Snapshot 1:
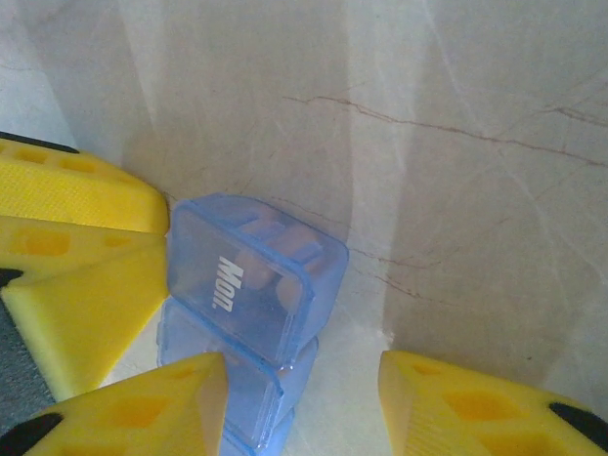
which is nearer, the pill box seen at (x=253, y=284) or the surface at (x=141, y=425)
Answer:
The surface at (x=141, y=425)
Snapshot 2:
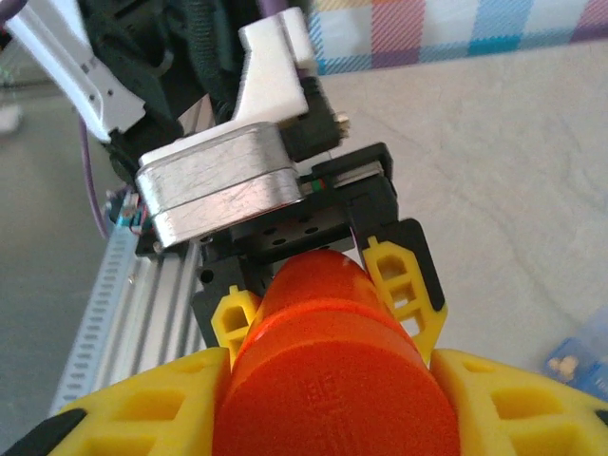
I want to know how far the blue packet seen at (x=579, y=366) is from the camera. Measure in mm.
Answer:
336 millimeters
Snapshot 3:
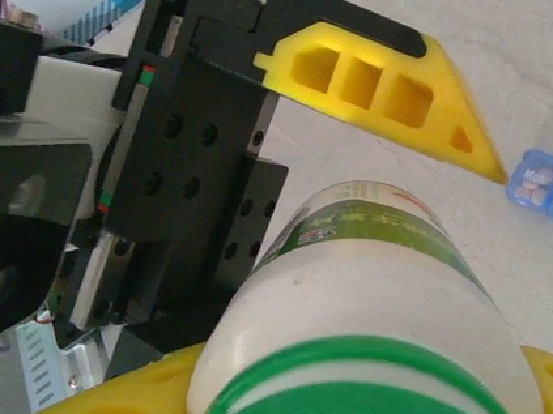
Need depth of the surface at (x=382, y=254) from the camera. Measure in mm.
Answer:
71 millimeters
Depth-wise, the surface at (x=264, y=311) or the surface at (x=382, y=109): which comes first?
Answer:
The surface at (x=264, y=311)
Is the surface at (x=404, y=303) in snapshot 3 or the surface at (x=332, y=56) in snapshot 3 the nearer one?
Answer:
The surface at (x=404, y=303) in snapshot 3
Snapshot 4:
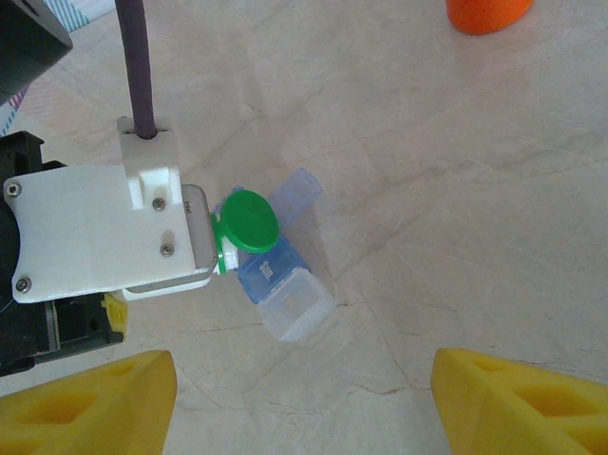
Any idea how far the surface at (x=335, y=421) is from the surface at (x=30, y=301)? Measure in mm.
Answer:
158 millimeters
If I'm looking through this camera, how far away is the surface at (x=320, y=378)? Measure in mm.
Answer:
215 millimeters
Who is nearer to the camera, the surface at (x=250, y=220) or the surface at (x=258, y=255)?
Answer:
The surface at (x=250, y=220)
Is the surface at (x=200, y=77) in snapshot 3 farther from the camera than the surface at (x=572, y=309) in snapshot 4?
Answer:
No
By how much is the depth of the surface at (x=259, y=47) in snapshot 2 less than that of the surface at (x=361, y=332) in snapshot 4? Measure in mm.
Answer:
111 millimeters
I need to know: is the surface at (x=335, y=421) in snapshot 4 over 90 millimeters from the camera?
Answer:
Yes
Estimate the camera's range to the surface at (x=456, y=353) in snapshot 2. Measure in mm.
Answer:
80 millimeters
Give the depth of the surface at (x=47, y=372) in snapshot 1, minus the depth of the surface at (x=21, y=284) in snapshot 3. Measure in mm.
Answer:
-29 millimeters
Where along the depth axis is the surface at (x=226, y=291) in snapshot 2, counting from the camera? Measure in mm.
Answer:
155 millimeters
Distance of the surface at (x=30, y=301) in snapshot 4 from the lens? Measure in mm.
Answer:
141 millimeters
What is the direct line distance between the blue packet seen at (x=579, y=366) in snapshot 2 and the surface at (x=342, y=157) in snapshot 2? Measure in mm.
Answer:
332 millimeters
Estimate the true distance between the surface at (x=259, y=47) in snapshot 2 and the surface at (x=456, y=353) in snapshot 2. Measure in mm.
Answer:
92 millimeters
